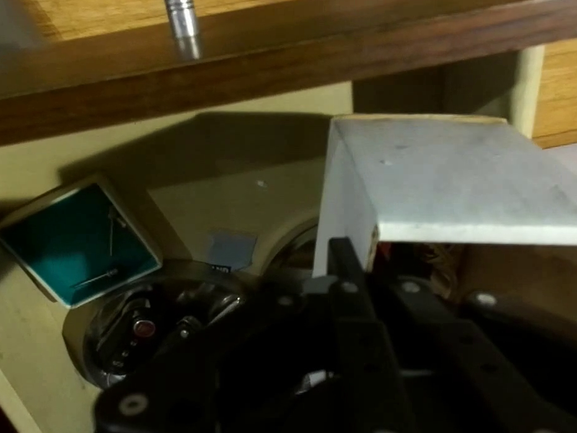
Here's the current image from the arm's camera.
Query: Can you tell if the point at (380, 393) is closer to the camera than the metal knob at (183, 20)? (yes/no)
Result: yes
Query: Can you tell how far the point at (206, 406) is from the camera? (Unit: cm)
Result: 8.5 cm
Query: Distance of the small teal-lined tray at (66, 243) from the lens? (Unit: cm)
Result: 27.4 cm
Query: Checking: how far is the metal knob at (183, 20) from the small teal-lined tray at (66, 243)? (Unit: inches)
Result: 6.4 in
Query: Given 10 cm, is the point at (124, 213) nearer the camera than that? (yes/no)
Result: no
